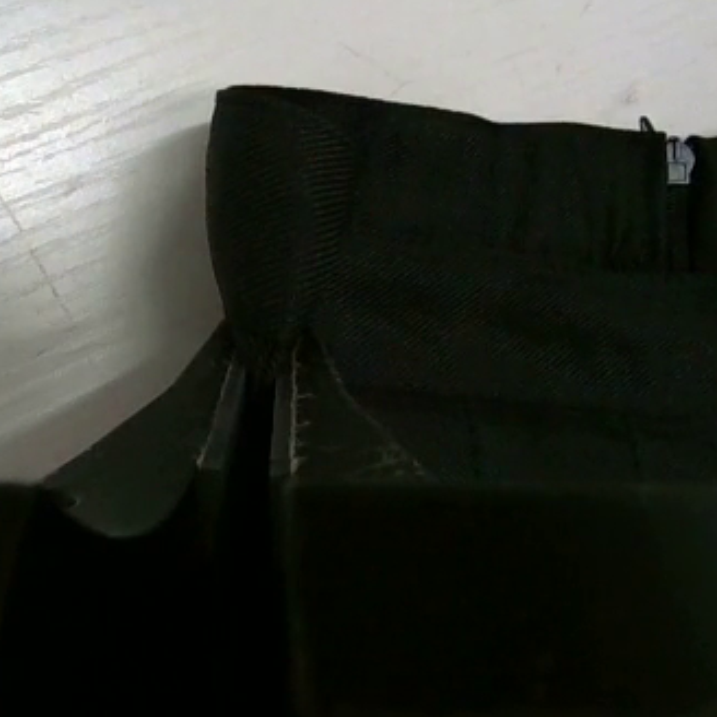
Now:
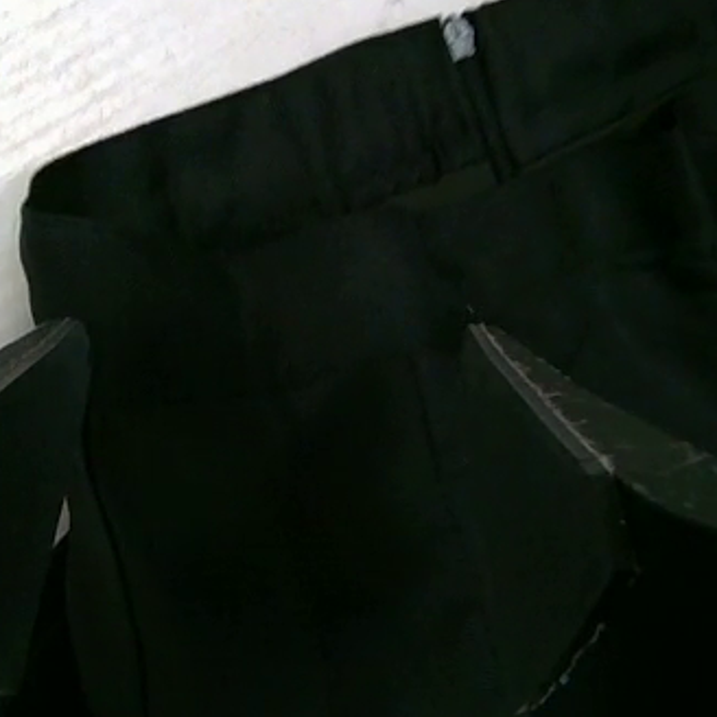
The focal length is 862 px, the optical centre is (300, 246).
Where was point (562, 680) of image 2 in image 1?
on the gripper
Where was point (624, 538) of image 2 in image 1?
on the gripper
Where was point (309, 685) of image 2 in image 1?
out of view
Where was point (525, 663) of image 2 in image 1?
on the gripper
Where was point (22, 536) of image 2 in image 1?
on the gripper
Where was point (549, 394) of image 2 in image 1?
on the gripper
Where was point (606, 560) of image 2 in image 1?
on the gripper
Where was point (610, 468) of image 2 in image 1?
on the gripper
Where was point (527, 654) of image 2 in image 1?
on the gripper
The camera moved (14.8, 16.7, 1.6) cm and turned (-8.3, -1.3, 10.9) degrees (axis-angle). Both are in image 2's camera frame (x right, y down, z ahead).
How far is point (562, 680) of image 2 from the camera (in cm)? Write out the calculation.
Same point in image 1: it moves with the camera, so can't triangulate
Depth by eye ≈ 8.9 cm
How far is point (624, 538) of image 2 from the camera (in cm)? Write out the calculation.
Same point in image 1: it moves with the camera, so can't triangulate
Depth by eye ≈ 7.1 cm
